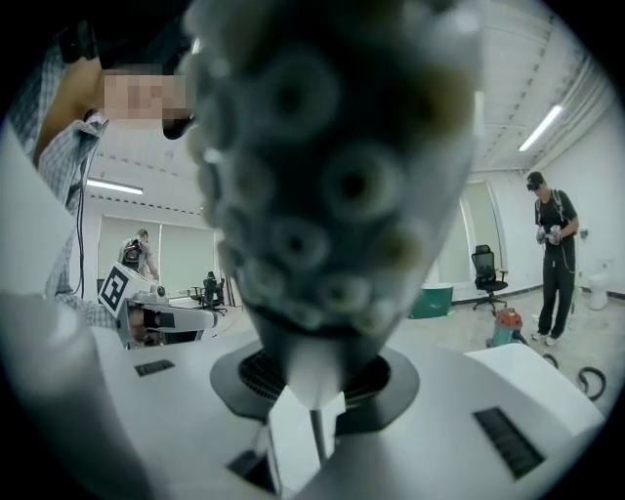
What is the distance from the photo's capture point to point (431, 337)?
1557 millimetres

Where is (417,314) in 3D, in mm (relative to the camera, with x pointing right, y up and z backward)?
(1845, -1195, -2220)

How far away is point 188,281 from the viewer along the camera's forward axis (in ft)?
12.079

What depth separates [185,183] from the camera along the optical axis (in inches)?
92.86

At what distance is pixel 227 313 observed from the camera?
3.521 meters

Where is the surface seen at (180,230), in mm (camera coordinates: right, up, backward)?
(-4308, 576, -3687)

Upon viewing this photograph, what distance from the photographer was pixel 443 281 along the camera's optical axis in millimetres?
2535

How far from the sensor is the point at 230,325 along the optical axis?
275.7 centimetres

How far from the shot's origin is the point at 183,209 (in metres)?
3.462

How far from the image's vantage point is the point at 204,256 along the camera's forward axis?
419.5 cm

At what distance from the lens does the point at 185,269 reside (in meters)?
3.669

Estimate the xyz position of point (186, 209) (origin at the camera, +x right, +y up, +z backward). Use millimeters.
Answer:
(-3872, 1185, -3480)
